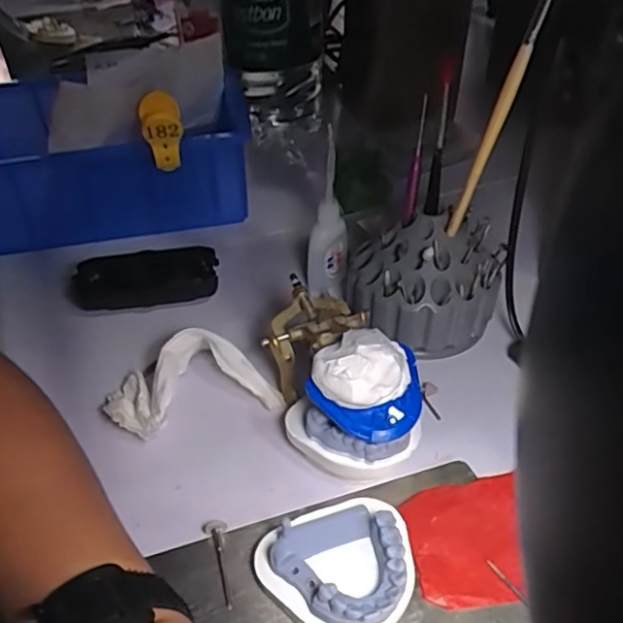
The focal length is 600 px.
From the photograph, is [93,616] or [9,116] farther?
[9,116]

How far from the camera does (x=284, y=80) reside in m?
0.674

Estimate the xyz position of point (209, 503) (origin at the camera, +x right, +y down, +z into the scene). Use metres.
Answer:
(-0.060, 0.113, 0.339)

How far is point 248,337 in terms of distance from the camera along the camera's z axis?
461mm

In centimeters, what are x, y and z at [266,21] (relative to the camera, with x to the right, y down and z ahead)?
(-4.6, -27.6, 63.3)

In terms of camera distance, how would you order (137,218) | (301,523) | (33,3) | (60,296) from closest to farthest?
(301,523), (60,296), (137,218), (33,3)

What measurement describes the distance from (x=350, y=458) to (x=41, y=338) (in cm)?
29.4

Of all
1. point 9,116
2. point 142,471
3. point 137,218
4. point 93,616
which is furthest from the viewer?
point 9,116

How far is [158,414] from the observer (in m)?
0.363

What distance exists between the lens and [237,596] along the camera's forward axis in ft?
0.955

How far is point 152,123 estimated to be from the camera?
492mm

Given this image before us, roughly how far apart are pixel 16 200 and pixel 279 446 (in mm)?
330

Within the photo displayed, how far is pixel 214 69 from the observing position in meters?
0.599

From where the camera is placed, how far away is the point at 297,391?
0.387 metres

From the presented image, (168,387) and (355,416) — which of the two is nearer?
(355,416)

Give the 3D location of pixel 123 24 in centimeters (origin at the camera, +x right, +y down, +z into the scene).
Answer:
(-34.0, -50.5, 114.9)

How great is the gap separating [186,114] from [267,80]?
4.68 inches

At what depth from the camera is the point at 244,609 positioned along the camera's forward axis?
286 mm

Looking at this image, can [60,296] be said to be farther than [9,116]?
No

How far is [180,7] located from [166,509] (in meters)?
0.597

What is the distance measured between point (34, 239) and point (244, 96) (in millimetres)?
276

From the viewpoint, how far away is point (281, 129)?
711mm

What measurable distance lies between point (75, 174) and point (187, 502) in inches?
12.37
